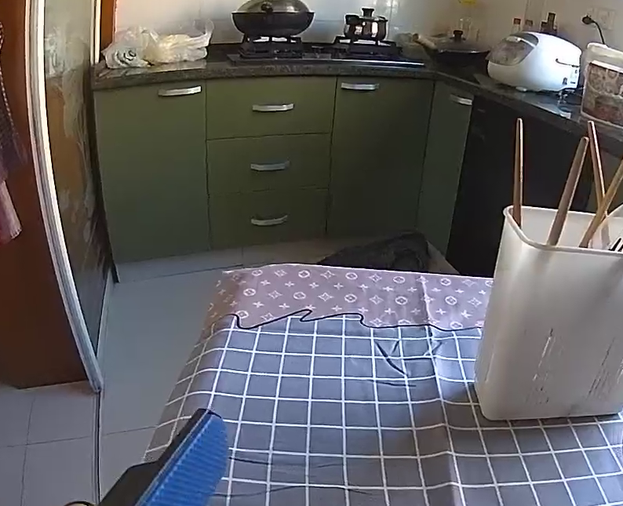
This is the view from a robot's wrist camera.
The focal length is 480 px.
Estimate the camera's range to the white holder. Reply in plain English. It may not be in the frame, in which case answer 'none'. Depth: 0.289 m.
